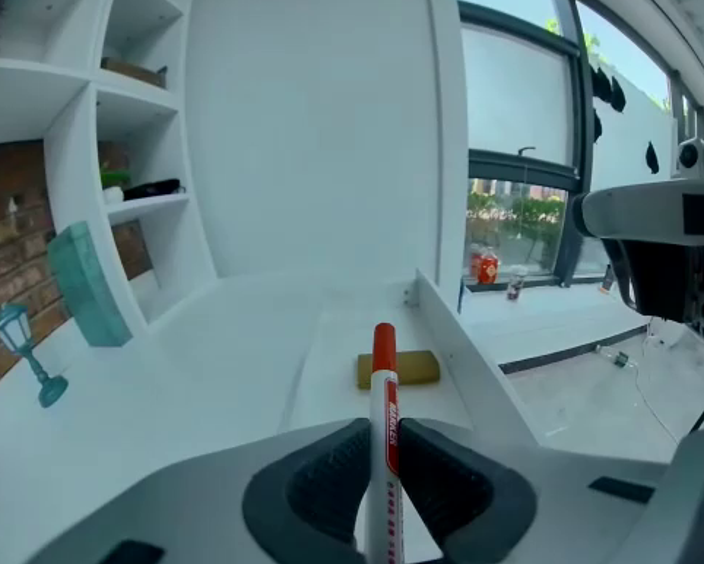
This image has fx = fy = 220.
Find a marker. Give the pixel, then the depth in cm. (Use "unknown" if it's out of view.)
<383, 437>, 8.9 cm
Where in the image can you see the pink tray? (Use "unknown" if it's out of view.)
unknown
